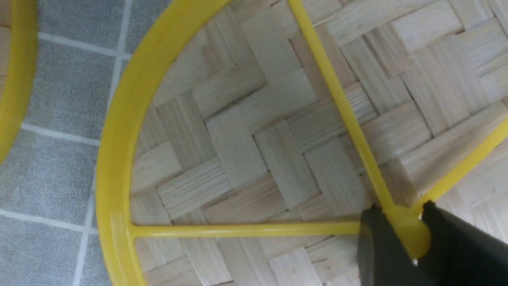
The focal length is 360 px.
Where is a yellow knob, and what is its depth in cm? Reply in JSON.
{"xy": [410, 234], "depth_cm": 10.7}
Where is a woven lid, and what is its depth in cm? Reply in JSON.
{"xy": [245, 146], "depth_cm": 13.9}
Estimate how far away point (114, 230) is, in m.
0.15
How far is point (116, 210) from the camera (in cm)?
14.9
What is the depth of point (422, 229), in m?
0.11
